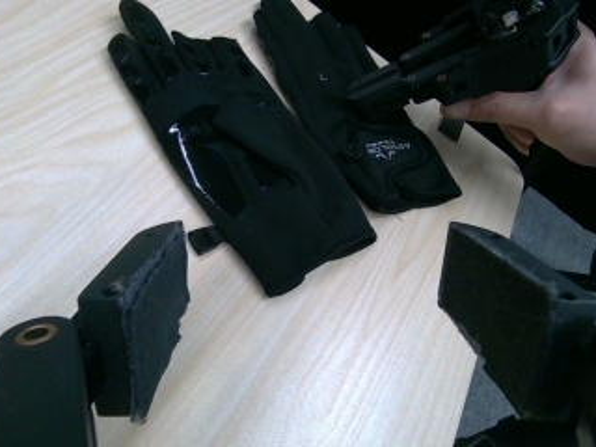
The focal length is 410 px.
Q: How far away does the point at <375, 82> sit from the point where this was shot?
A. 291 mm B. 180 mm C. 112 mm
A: A.
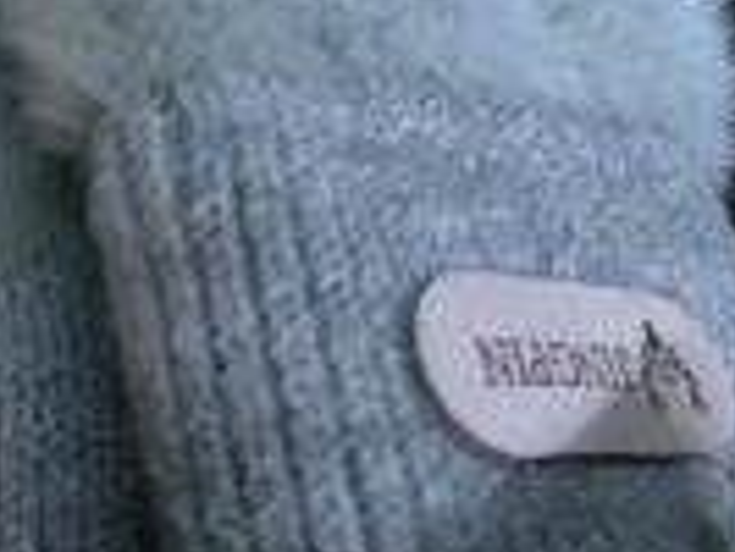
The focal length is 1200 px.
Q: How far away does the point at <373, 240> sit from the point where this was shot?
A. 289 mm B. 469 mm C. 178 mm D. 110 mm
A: D.
